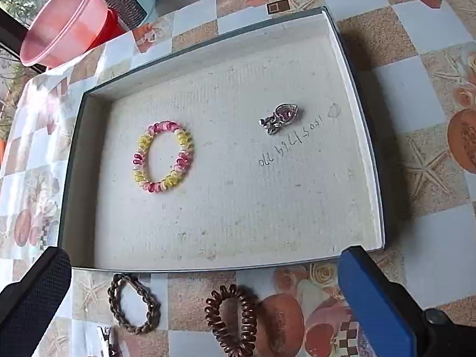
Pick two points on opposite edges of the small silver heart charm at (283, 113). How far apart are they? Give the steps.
Physical span ≈ 3.4 cm
Opposite edges: (265, 129), (296, 104)
Span in the image = √((296 − 265)² + (129 − 104)²) = 40 px
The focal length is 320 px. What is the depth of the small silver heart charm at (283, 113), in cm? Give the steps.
Distance = focal length × physical span / span in the image = 320 × 3.4 / 40 = 27.2 cm
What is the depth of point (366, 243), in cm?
19.7
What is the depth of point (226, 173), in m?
0.268
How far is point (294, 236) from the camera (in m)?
0.223
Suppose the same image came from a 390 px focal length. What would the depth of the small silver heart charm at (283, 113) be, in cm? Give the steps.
Distance = focal length × physical span / span in the image = 390 × 3.4 / 40 = 33.1 cm
